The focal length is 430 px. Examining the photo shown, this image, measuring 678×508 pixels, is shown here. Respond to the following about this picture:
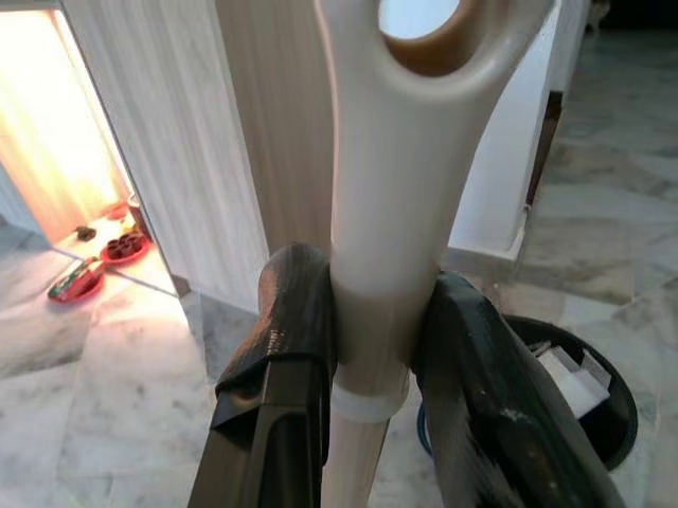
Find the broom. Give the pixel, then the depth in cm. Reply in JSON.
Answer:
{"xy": [386, 212], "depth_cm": 6.8}

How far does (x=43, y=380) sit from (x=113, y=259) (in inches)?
18.17

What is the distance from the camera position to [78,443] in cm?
94.4

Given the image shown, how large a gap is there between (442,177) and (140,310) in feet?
4.470

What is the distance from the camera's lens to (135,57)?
82.4 cm

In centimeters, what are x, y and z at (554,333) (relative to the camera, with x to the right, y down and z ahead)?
(35.2, 13.6, 71.4)

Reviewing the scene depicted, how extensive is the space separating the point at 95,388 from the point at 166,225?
431 millimetres

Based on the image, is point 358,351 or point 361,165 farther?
point 358,351

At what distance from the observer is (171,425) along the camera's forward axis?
95.6cm

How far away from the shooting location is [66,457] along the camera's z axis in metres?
0.922

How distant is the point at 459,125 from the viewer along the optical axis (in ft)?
0.201

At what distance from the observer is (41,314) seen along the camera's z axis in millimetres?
1290

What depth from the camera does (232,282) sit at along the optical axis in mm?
1106

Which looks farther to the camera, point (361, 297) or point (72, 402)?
point (72, 402)

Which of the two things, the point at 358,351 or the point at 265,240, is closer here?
the point at 358,351

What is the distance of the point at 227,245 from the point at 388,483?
61.5cm

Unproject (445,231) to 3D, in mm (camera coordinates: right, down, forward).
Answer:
(18, -4, 76)

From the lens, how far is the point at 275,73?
33.21 inches
